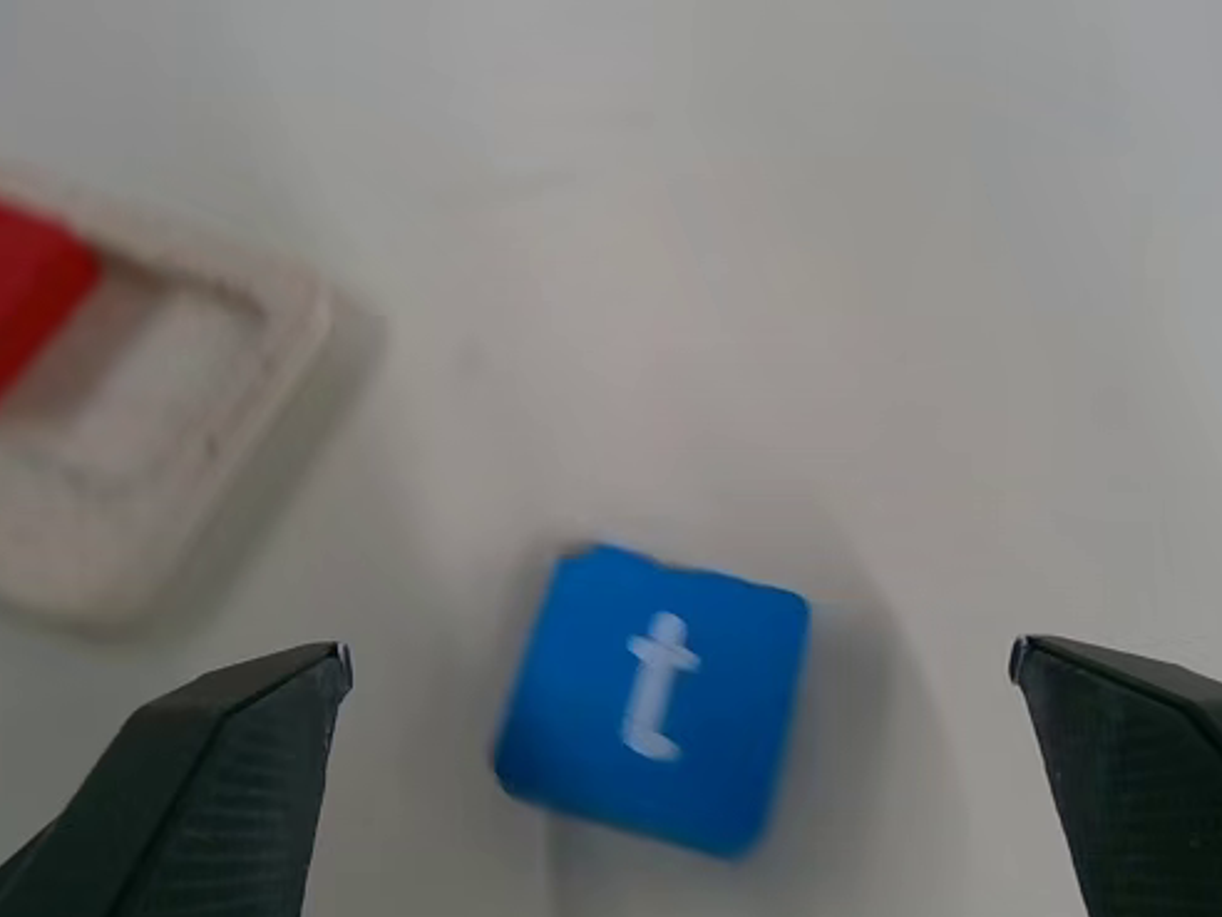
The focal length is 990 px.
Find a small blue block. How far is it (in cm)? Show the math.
Position in the image: (656, 687)
Edge pixels: (523, 663), (784, 731)
Span in the image = sqrt((784 - 523)^2 + (731 - 663)^2) = 270 px
Actual span ≈ 3.3 cm
Distance from the camera = focal length * actual span / span in the image = 990 * 3.3 / 270 = 12.1 cm
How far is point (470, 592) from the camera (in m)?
0.133
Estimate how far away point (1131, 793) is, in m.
0.081
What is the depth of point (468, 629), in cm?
13.1
